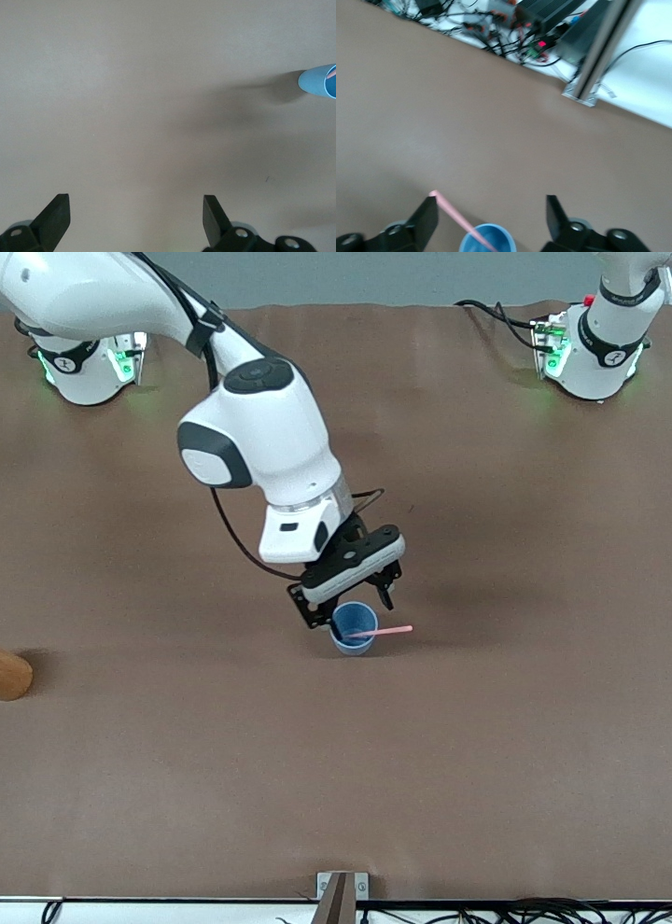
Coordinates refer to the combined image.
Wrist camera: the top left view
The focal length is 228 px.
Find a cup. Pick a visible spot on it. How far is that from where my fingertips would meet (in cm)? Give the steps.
Where the fingertips would meet: at (135, 208), depth ~ 16.4 cm
Cup: at (318, 81), depth ~ 50.1 cm
Ahead = object depth - fingertip depth = 50.1 - 16.4 = 33.7 cm
Right of the fingertips ~ 38.6 cm
Down from the fingertips ~ -15.5 cm
Total distance = sqrt(ahead**2 + right**2 + down**2) = sqrt(33.7**2 + 38.6**2 + (-15.5)**2) = 53.5 cm
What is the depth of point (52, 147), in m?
0.604
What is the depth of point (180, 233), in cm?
66.2
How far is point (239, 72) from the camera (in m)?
0.580
